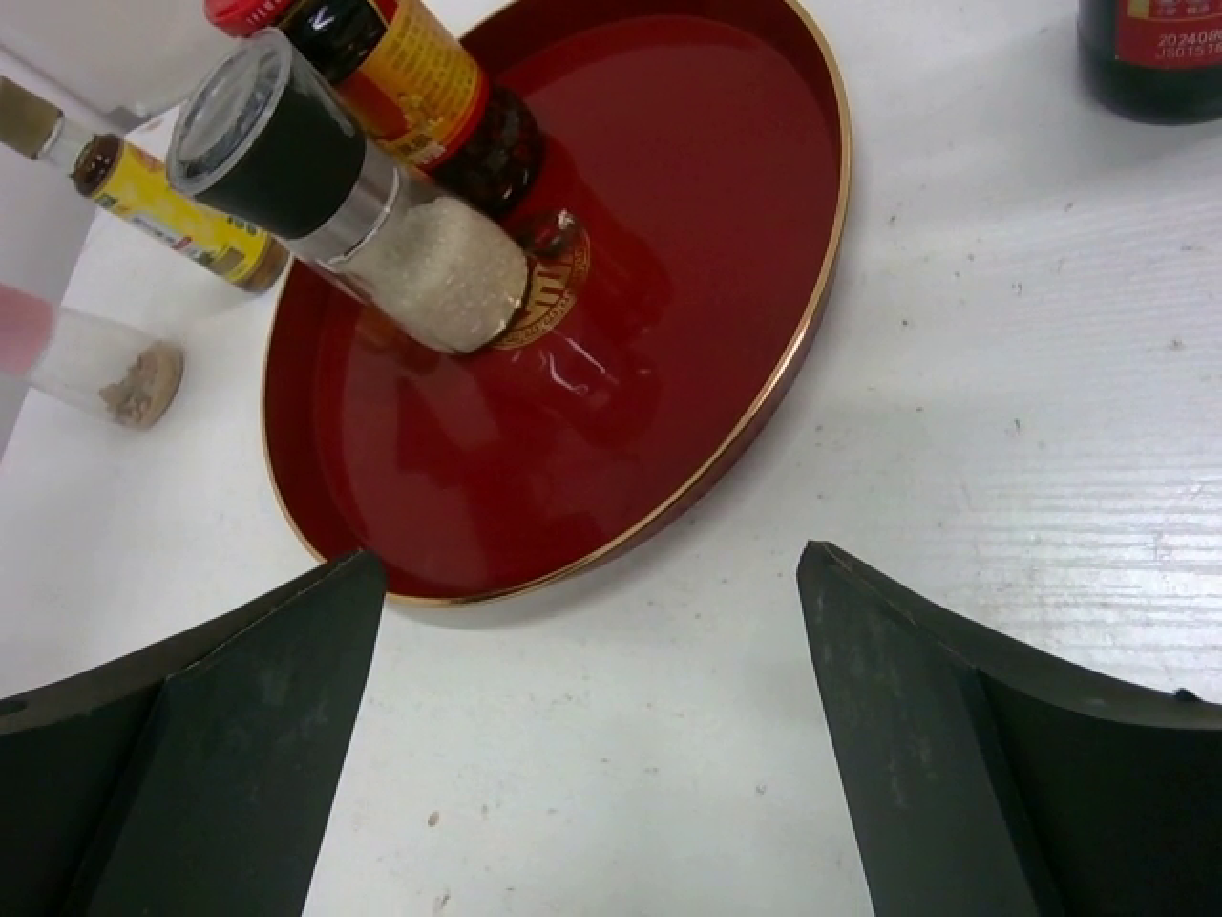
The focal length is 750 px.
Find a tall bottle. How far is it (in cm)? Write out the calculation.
Pixel: (107, 170)
Edge pixels: (117, 214), (151, 157)
Apparent size = √((151 − 117)² + (214 − 157)²) = 66 px
Real size ≈ 3.6 cm
Depth = focal length × real size / apparent size = 750 × 3.6 / 66 = 40.9 cm
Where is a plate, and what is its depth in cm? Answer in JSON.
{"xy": [510, 467], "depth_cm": 30.6}
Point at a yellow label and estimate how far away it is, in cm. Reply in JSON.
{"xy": [222, 243], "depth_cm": 42.9}
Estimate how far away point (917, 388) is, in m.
0.234
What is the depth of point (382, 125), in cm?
30.5
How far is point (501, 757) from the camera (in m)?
0.270
